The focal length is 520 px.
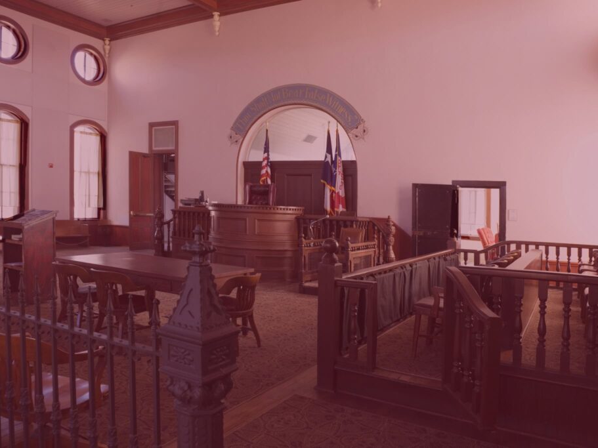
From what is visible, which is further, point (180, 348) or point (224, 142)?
point (224, 142)

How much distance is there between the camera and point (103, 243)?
13745 mm

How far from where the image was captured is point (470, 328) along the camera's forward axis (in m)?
3.07

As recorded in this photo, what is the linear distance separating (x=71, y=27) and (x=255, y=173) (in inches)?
235

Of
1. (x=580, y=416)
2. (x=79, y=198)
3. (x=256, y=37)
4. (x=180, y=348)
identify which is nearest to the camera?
(x=180, y=348)

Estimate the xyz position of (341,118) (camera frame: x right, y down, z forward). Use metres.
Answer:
(0.86, -2.12, 10.38)

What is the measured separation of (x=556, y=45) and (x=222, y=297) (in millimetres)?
7011

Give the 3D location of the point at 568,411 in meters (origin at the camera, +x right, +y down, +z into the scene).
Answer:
(1.50, 1.05, 2.88)

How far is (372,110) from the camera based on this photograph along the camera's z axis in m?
10.0

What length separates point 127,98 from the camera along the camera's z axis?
44.3 ft

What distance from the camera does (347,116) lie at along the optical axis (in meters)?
10.3

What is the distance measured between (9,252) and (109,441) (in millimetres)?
5540

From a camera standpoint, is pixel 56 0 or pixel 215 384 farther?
pixel 56 0

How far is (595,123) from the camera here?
8.09 metres

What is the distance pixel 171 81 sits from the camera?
12.8 m

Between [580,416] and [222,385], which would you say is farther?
[580,416]

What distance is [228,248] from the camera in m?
8.67

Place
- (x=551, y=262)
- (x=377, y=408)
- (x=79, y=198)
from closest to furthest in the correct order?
1. (x=377, y=408)
2. (x=551, y=262)
3. (x=79, y=198)

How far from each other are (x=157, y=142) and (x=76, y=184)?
2473 mm

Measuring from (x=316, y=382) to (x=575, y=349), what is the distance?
7.65 feet

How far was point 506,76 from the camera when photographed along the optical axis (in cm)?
879

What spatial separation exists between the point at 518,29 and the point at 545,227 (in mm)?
3350

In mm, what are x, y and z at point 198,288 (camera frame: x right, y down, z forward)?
(-318, 204, 1641)
